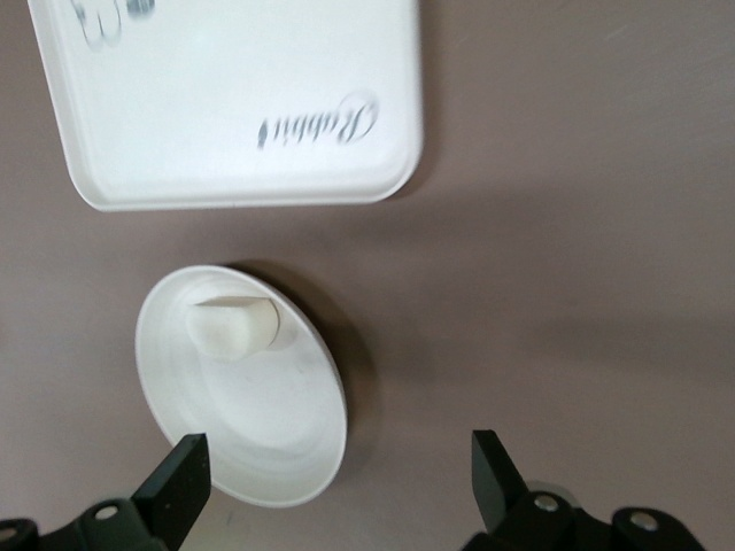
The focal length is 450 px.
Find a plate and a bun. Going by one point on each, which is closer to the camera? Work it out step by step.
Plate: pixel (258, 442), depth ≈ 37.1 cm
Bun: pixel (233, 326), depth ≈ 29.6 cm
Compare the depths: 29.6 < 37.1
Answer: bun
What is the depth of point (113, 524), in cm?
9.9
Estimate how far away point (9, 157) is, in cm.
42.3
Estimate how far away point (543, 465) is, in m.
0.276
